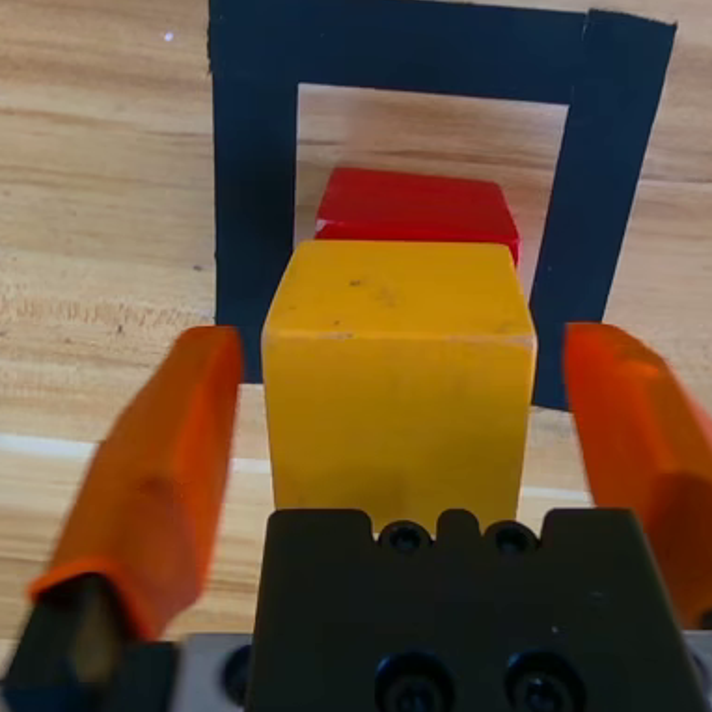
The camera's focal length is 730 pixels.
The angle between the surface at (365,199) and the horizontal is 89 deg.
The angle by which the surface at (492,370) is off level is 3 deg.
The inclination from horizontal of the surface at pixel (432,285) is 84 deg.
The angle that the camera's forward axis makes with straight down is 30 deg.
